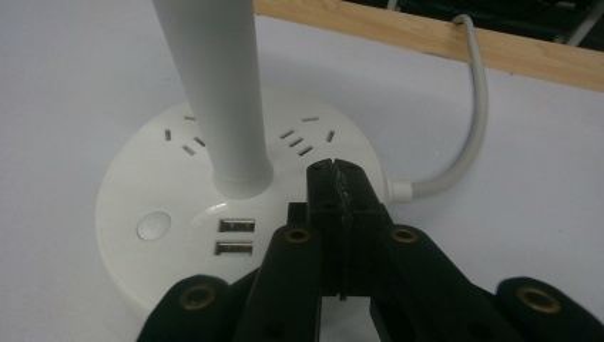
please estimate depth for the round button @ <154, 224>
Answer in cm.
About 11.3cm
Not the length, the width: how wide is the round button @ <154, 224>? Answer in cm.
About 1.2cm
